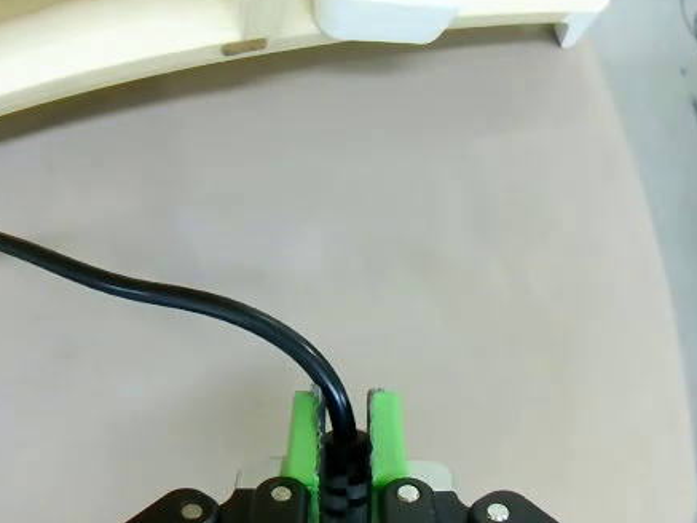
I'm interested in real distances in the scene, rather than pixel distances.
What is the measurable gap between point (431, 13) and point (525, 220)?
14.8 centimetres

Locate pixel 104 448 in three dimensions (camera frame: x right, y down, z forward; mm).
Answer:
(-128, 99, 276)

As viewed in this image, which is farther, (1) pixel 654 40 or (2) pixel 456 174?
(1) pixel 654 40

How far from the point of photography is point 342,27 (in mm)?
265

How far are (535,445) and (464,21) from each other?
25.6cm

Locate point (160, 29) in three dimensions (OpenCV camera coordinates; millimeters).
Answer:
(-84, -105, 237)

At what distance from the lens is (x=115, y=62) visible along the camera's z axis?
0.759 feet

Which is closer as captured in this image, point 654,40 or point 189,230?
point 189,230

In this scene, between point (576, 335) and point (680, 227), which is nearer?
point (576, 335)

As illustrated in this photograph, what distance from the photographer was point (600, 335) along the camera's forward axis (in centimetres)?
35.5

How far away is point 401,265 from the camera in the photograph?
0.33 m

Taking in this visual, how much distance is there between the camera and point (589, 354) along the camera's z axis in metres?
0.35

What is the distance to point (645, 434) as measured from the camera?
14.03 inches

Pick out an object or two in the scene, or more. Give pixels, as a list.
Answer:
- cable [129, 287]

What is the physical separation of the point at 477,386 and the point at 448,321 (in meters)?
0.04

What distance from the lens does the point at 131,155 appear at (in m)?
0.30

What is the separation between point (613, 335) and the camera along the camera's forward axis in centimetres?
35.7

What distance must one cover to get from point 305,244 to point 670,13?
193.3 cm
